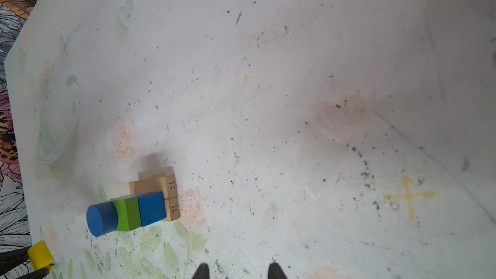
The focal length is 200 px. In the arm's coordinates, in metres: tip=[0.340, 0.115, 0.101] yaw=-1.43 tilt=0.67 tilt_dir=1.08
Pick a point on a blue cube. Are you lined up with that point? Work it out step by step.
Blue cube: pixel (150, 201)
Where the gripper would land if lowered straight down: (291, 215)
Gap right in the picture ≈ -0.146 m
Gap up in the picture ≈ -0.002 m
Picture right, in the arm's axes = (cos(yaw), sin(yaw)) = (cos(-1.43), sin(-1.43)) = (0.140, -0.990)
Picture up, in the arm's axes = (-sin(yaw), cos(yaw)) = (0.990, 0.140)
Move = gap right × picture right + gap up × picture up = -0.146 × (0.140, -0.990) + (-0.002) × (0.990, 0.140) = (-0.022, 0.144) m
Target = tip + move = (0.340, 0.115) + (-0.022, 0.144) = (0.318, 0.259) m
Length of the move = √((-0.022)² + 0.144²) = 0.146 m
Lined up (within 0.02 m)? 0.146 ≥ 0.02, so no
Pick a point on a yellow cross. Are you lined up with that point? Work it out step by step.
Yellow cross: pixel (406, 180)
Where the gripper would land if lowered straight down: (291, 215)
Gap right in the picture ≈ 0.075 m
Gap up in the picture ≈ 0.036 m
Picture right, in the arm's axes = (cos(yaw), sin(yaw)) = (cos(-1.43), sin(-1.43)) = (0.140, -0.990)
Picture up, in the arm's axes = (-sin(yaw), cos(yaw)) = (0.990, 0.140)
Move = gap right × picture right + gap up × picture up = 0.075 × (0.140, -0.990) + 0.036 × (0.990, 0.140) = (0.046, -0.069) m
Target = tip + move = (0.340, 0.115) + (0.046, -0.069) = (0.386, 0.046) m
Length of the move = √(0.046² + (-0.069)²) = 0.083 m
Lined up (within 0.02 m)? 0.083 ≥ 0.02, so no
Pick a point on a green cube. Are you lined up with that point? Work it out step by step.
Green cube: pixel (125, 203)
Where the gripper would land if lowered straight down: (291, 215)
Gap right in the picture ≈ -0.147 m
Gap up in the picture ≈ 0.002 m
Picture right, in the arm's axes = (cos(yaw), sin(yaw)) = (cos(-1.43), sin(-1.43)) = (0.140, -0.990)
Picture up, in the arm's axes = (-sin(yaw), cos(yaw)) = (0.990, 0.140)
Move = gap right × picture right + gap up × picture up = -0.147 × (0.140, -0.990) + 0.002 × (0.990, 0.140) = (-0.019, 0.146) m
Target = tip + move = (0.340, 0.115) + (-0.019, 0.146) = (0.321, 0.261) m
Length of the move = √((-0.019)² + 0.146²) = 0.147 m
Lined up (within 0.02 m)? 0.147 ≥ 0.02, so no
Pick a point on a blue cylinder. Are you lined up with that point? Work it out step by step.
Blue cylinder: pixel (102, 217)
Where the gripper would land if lowered straight down: (291, 215)
Gap right in the picture ≈ -0.161 m
Gap up in the picture ≈ -0.008 m
Picture right, in the arm's axes = (cos(yaw), sin(yaw)) = (cos(-1.43), sin(-1.43)) = (0.140, -0.990)
Picture up, in the arm's axes = (-sin(yaw), cos(yaw)) = (0.990, 0.140)
Move = gap right × picture right + gap up × picture up = -0.161 × (0.140, -0.990) + (-0.008) × (0.990, 0.140) = (-0.030, 0.158) m
Target = tip + move = (0.340, 0.115) + (-0.030, 0.158) = (0.310, 0.273) m
Length of the move = √((-0.030)² + 0.158²) = 0.161 m
Lined up (within 0.02 m)? 0.161 ≥ 0.02, so no
